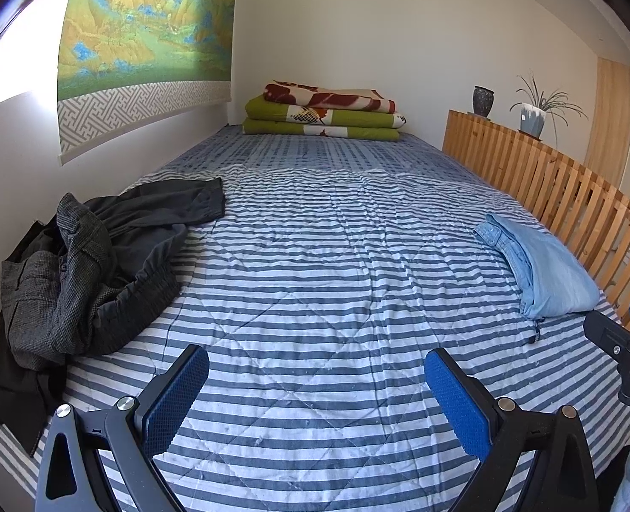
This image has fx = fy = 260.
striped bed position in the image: x=316, y=278
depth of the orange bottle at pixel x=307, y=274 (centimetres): Can't see any orange bottle
